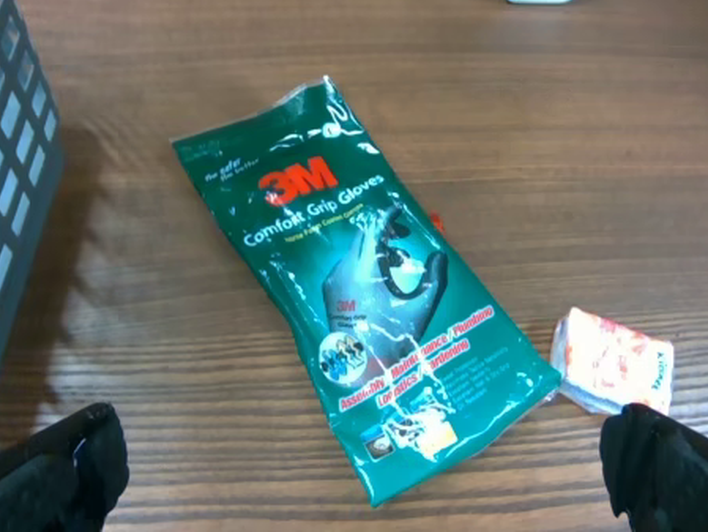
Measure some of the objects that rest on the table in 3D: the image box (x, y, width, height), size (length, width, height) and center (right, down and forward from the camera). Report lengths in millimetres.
1. green object: [173, 77, 387, 428]; [292, 130, 28]; [-5, -5, 356] mm

